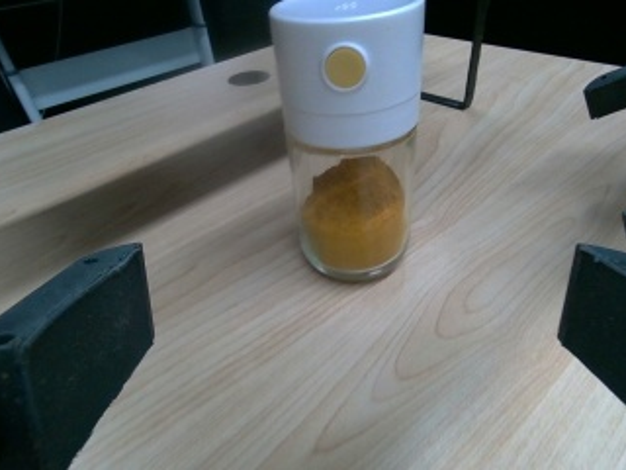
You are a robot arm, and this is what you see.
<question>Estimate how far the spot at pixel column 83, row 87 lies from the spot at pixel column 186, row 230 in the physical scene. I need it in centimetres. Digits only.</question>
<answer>127.7</answer>
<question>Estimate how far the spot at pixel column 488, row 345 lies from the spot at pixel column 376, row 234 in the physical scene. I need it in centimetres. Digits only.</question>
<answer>8.6</answer>
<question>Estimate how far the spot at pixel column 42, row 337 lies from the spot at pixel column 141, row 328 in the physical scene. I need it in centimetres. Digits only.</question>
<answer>2.8</answer>
